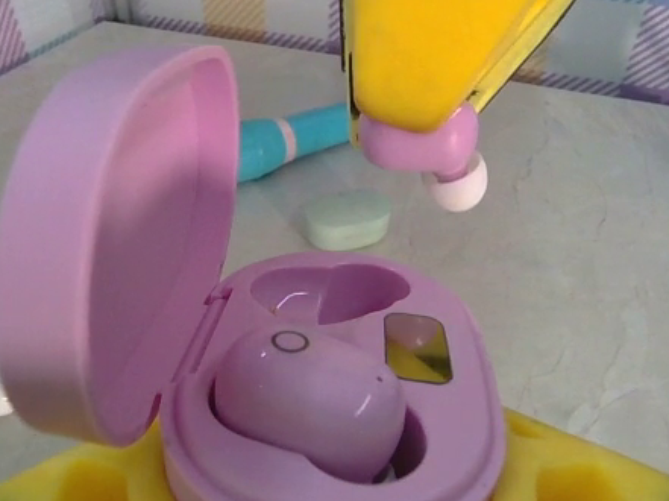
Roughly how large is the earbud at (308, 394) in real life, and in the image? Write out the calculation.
True size ≈ 2.0 cm
Edges: (224, 357), (400, 436)
Apparent size = √((400 − 224)² + (436 − 357)²) = 193 px
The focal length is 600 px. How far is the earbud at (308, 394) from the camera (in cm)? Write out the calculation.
Depth = focal length × true size / apparent size = 600 × 2.0 / 193 = 6.2 cm
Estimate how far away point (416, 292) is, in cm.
9.2
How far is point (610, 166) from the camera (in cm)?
49.9
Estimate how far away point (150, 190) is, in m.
0.08
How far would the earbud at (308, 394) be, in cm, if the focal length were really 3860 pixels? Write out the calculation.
Depth = focal length × true size / apparent size = 3860 × 2.0 / 193 = 40.0 cm
